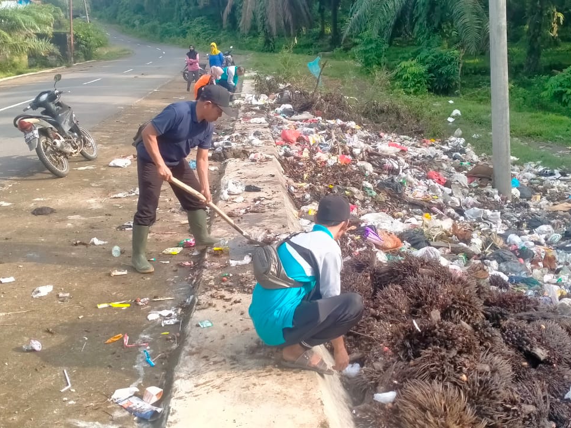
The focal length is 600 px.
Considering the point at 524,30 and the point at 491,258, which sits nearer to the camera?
the point at 491,258

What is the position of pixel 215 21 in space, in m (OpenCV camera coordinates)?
(-6.53, -17.88, 55.76)

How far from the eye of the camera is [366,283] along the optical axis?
399 cm

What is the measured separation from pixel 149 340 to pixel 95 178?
4.56 metres

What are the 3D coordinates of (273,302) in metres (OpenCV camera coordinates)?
(-0.06, 0.45, 3.08)

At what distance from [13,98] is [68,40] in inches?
1074

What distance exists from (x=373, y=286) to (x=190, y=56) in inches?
609

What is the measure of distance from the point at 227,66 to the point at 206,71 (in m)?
1.68

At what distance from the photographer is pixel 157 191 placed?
4.69 m

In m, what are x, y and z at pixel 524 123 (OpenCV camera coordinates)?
(5.50, -2.08, 13.89)

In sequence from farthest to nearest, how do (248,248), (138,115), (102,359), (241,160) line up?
(138,115) > (241,160) > (248,248) > (102,359)

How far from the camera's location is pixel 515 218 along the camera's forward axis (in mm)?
7055

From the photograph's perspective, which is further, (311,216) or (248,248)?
(311,216)

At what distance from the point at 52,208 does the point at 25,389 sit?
11.9 feet

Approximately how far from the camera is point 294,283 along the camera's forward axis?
3049mm

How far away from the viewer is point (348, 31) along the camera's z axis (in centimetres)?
2060

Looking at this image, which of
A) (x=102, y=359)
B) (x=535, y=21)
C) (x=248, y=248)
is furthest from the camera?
(x=535, y=21)

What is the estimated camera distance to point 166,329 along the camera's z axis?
3.96 metres

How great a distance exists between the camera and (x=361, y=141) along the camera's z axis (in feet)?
32.1

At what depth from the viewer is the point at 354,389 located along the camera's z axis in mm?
3323

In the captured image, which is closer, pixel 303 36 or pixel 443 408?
pixel 443 408

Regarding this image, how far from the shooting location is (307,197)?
698 centimetres

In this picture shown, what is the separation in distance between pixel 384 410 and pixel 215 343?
3.46ft
